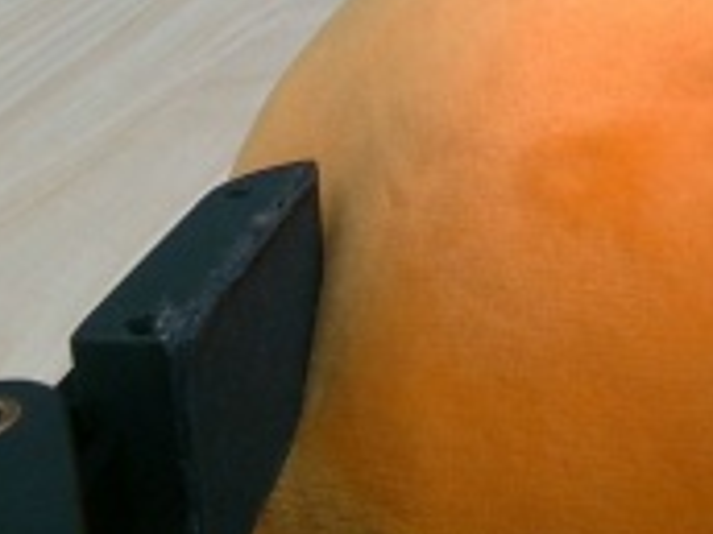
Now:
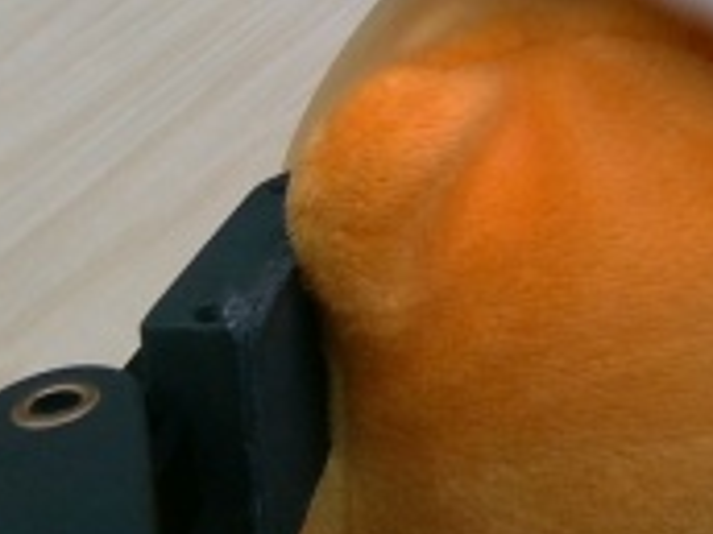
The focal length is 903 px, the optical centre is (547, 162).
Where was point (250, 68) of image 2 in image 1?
[166, 8]
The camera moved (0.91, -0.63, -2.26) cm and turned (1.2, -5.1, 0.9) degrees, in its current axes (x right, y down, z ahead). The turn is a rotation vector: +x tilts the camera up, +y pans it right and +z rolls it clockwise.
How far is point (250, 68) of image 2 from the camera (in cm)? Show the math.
In image 1: (166, 8)
Lens distortion: small
Without the rotation = (166, 8) rotated by (-1.2, 5.1, -0.9) degrees = (256, 37)
Disparity in y = 37 - 68 = -31 px
Pixels from centre = 37 - 162 = -125 px
Depth = (focal length · move down - pixels from centre · move ahead) / disparity = (903 · (-0.63) - (-125) · (-2.26)) / (-31) = (-568.89 - 282.5) / (-31) = -851.39 / (-31) = 27.5 cm
